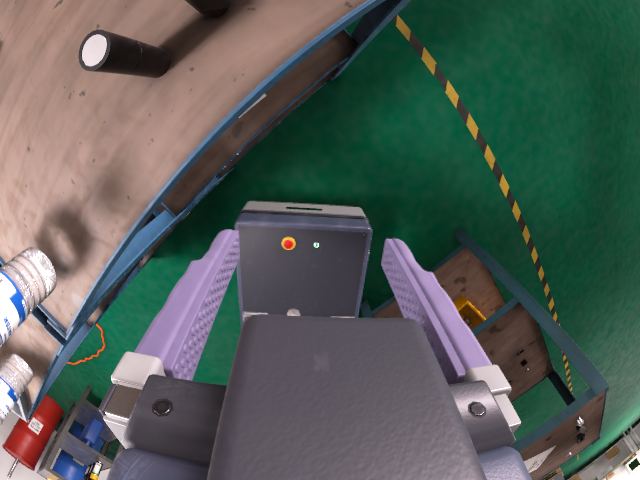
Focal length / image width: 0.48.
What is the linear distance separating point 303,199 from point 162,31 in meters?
1.078

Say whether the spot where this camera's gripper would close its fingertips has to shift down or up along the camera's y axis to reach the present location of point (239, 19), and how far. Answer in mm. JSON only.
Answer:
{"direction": "up", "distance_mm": 171}

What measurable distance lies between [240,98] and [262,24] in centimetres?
6.1

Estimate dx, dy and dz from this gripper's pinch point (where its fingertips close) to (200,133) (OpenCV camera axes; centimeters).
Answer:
(-9.0, -8.8, 4.9)

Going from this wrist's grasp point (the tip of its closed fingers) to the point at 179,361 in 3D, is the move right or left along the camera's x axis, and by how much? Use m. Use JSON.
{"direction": "left", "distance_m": 0.037}

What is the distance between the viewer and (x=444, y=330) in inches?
3.77

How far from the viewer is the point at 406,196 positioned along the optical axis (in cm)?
126.6

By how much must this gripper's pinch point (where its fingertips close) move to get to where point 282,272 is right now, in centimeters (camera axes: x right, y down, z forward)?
(-13.2, 11.4, 92.8)

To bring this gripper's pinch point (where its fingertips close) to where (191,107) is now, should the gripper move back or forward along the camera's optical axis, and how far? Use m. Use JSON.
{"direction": "forward", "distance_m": 0.039}

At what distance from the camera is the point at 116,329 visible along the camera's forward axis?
153.0 centimetres

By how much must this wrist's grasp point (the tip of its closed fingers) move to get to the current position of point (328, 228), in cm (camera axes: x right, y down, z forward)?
(3.3, -4.4, 86.5)

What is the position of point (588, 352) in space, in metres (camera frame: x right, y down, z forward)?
(2.510, 1.052, 1.916)

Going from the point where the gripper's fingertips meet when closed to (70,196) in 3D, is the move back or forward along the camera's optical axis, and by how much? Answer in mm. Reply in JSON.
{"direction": "forward", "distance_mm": 60}

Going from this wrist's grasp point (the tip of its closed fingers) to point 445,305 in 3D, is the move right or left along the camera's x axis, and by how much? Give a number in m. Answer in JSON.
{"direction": "right", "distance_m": 0.053}

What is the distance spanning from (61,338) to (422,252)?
1.375m

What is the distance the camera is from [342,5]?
0.592 ft

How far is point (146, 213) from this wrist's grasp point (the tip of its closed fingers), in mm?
164

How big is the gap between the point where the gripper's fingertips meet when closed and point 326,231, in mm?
870

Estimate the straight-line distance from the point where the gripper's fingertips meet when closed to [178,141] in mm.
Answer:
147

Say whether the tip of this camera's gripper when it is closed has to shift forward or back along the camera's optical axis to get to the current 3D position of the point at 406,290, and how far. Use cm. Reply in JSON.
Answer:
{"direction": "back", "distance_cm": 4.1}
